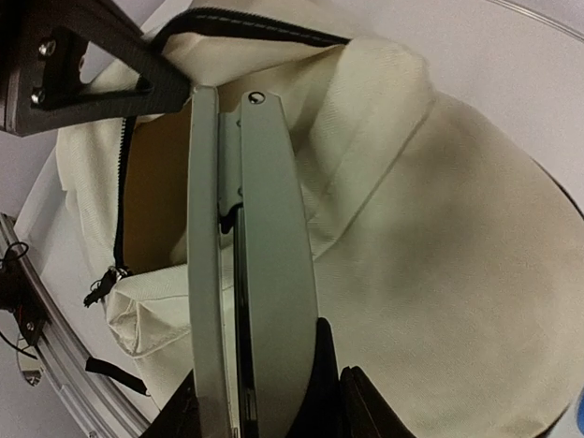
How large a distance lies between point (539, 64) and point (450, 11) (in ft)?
0.460

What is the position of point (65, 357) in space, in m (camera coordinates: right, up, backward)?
(-0.317, -0.196, -0.346)

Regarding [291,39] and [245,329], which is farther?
[291,39]

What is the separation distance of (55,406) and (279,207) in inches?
19.74

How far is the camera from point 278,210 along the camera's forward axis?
0.099 metres

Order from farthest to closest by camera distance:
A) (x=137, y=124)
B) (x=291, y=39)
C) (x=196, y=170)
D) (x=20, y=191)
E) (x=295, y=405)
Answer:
(x=20, y=191), (x=137, y=124), (x=291, y=39), (x=196, y=170), (x=295, y=405)

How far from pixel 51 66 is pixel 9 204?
0.611m

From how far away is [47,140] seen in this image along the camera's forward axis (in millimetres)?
500

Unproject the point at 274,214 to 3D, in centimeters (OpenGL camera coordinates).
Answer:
(-0.5, 0.1, -9.8)

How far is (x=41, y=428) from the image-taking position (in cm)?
32.7

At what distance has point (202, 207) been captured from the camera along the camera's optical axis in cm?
9.6

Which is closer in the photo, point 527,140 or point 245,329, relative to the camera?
point 245,329

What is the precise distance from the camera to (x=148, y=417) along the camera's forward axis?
300 millimetres

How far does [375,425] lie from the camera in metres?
0.061

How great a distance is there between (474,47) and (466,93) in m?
0.081

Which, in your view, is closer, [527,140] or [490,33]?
[527,140]

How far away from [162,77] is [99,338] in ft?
1.213

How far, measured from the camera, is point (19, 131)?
0.099 metres

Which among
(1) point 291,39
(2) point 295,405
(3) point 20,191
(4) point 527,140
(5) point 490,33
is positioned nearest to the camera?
(2) point 295,405

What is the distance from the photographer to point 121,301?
0.161 meters

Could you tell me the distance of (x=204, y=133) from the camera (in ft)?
0.349

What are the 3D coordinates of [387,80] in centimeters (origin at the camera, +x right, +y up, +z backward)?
(4.2, 6.0, -12.7)

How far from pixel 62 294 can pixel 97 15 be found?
0.445 metres
